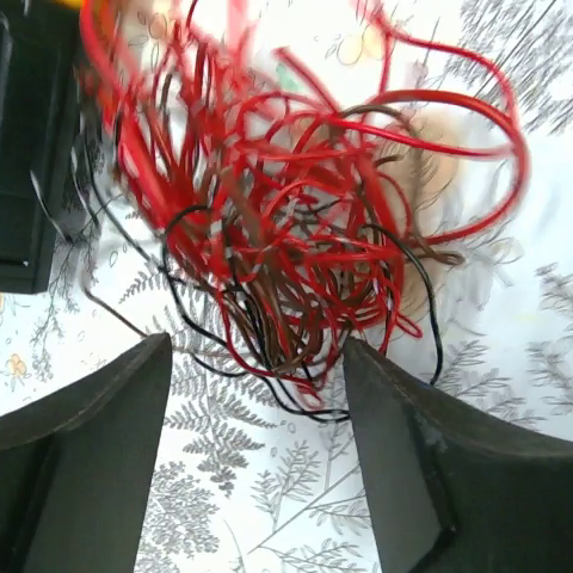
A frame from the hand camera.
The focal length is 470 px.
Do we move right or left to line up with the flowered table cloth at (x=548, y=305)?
Right.
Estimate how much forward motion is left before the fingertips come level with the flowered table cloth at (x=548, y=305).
~0.5 in.
